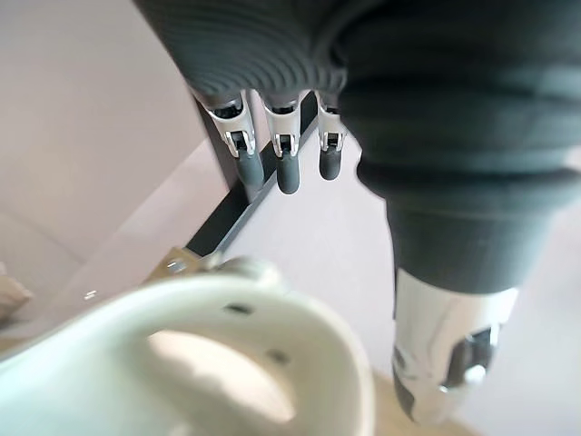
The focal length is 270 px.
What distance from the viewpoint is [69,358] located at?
0.205 ft

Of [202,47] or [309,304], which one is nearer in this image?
[202,47]

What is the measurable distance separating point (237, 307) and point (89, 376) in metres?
0.038

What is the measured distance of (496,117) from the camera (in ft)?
0.140

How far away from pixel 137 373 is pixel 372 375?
11.8cm

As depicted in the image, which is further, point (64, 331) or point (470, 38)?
point (64, 331)

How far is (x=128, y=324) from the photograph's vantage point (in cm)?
7.1

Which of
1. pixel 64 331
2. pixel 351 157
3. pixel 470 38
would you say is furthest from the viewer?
pixel 351 157

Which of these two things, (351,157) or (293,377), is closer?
(293,377)

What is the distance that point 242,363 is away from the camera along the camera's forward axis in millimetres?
94

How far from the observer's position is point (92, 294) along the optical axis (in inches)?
7.68

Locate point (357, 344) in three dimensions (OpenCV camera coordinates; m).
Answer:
(0.024, 0.049, 0.112)

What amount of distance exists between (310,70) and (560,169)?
0.053 m

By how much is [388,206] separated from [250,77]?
51 millimetres

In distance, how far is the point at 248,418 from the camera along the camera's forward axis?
88 millimetres

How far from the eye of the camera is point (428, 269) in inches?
2.48

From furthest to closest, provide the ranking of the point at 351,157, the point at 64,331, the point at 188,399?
the point at 351,157 > the point at 188,399 > the point at 64,331

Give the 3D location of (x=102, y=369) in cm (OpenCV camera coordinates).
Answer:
(-5.0, 3.6, 6.9)

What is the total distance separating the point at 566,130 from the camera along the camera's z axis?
43 millimetres

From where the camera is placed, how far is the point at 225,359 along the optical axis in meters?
0.091

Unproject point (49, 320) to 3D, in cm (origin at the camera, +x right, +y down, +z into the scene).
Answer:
(-16.6, 6.3, 18.1)

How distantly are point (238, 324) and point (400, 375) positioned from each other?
0.056 meters

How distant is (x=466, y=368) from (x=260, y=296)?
61mm
